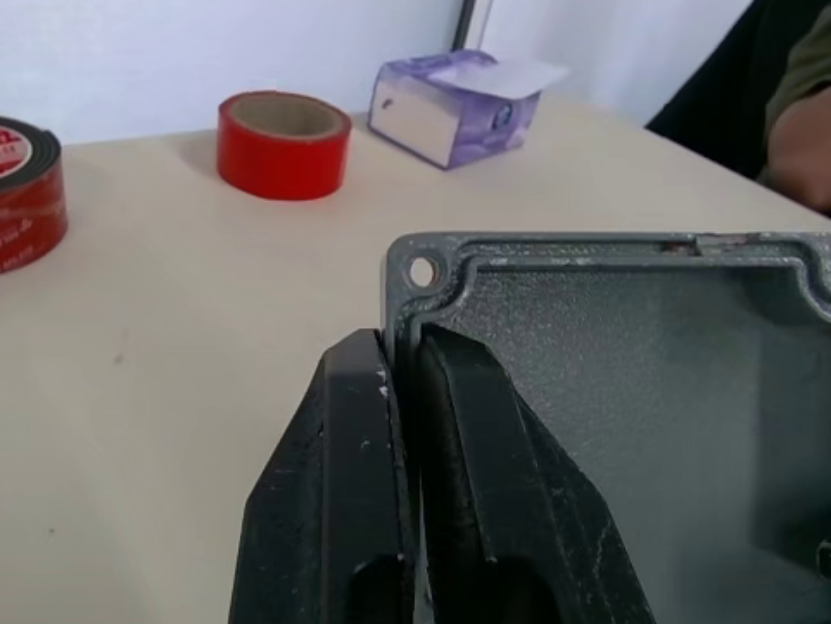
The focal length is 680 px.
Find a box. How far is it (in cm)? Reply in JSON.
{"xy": [456, 108], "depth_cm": 52.4}
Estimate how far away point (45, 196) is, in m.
0.367
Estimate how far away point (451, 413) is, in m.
0.070
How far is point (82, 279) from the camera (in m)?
0.362
